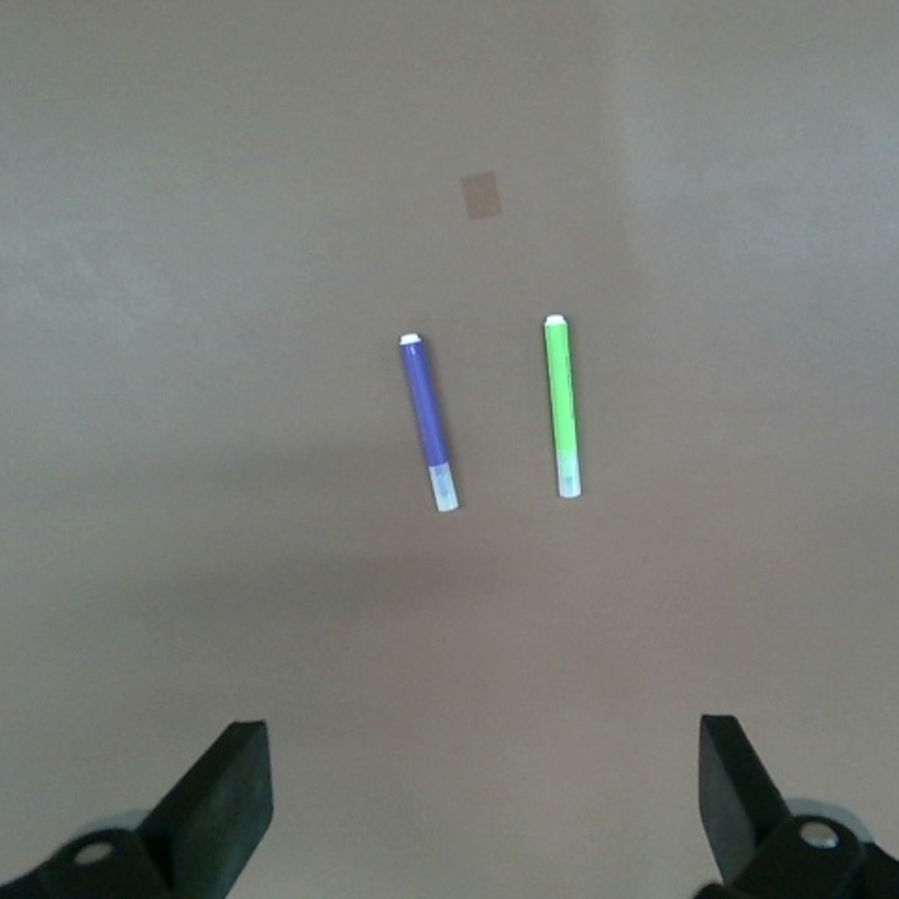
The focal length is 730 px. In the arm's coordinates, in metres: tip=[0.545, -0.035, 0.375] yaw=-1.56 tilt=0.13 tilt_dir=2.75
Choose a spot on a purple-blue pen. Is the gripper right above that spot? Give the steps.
Purple-blue pen: pixel (412, 351)
Where the gripper would land: (546, 436)
Error right in the image ≈ -0.095 m
Error up in the image ≈ 0.065 m
Image right, in the arm's axes = (cos(yaw), sin(yaw)) = (cos(-1.56), sin(-1.56)) = (0.011, -1.000)
Image up, in the arm's axes = (-sin(yaw), cos(yaw)) = (1.000, 0.011)
Move = error right × image right + error up × image up = -0.095 × (0.011, -1.000) + 0.065 × (1.000, 0.011) = (0.064, 0.096) m
Goal = tip + move = (0.545, -0.035) + (0.064, 0.096) = (0.609, 0.061) m
Length of the move = √(0.064² + 0.096²) = 0.115 m
Lined up (within 0.02 m)? 0.115 ≥ 0.02, so no
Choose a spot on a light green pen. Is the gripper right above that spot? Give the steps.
Light green pen: pixel (555, 326)
Where the gripper would land: (546, 436)
Error right in the image ≈ 0.008 m
Error up in the image ≈ 0.081 m
Image right, in the arm's axes = (cos(yaw), sin(yaw)) = (cos(-1.56), sin(-1.56)) = (0.011, -1.000)
Image up, in the arm's axes = (-sin(yaw), cos(yaw)) = (1.000, 0.011)
Move = error right × image right + error up × image up = 0.008 × (0.011, -1.000) + 0.081 × (1.000, 0.011) = (0.081, -0.007) m
Goal = tip + move = (0.545, -0.035) + (0.081, -0.007) = (0.626, -0.042) m
Length of the move = √(0.081² + (-0.007)²) = 0.081 m
Lined up (within 0.02 m)? 0.081 ≥ 0.02, so no
